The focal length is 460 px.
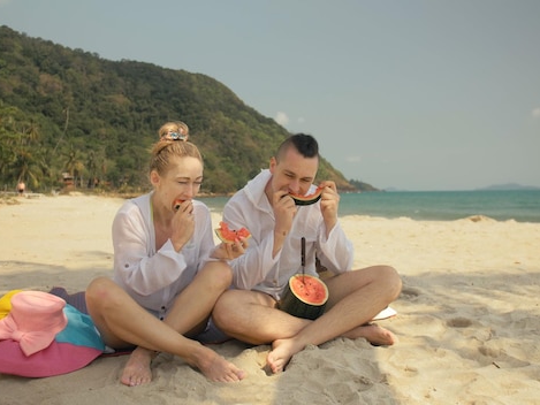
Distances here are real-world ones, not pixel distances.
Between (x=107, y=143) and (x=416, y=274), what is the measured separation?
252 feet

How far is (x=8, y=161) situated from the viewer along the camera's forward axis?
40.0 metres

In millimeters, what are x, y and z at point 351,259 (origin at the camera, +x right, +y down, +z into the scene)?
(655, 457, 3679)

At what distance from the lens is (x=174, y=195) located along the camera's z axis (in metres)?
3.13

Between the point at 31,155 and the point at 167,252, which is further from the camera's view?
the point at 31,155

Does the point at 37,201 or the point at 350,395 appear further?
the point at 37,201

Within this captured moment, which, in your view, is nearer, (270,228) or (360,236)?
(270,228)

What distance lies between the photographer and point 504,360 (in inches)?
118

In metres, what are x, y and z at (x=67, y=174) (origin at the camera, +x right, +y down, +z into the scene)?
(-24.61, -3.42, 55.10)

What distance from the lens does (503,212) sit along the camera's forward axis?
32.4 metres

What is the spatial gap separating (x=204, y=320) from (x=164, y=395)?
786mm

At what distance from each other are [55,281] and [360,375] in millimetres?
4214

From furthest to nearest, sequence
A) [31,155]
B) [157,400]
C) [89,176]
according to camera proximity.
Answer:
[89,176] > [31,155] > [157,400]

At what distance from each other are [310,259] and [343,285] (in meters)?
0.35

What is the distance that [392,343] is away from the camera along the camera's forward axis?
129 inches

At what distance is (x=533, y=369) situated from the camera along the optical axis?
9.09 ft

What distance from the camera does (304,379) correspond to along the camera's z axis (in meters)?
2.65

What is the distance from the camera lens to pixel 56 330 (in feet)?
9.51

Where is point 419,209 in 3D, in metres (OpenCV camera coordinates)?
(11.92, 0.60, 36.64)

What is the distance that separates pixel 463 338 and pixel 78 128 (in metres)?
81.6

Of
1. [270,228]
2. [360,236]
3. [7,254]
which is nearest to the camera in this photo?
[270,228]

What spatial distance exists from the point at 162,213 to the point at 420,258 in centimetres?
570

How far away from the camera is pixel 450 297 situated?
4.89 metres
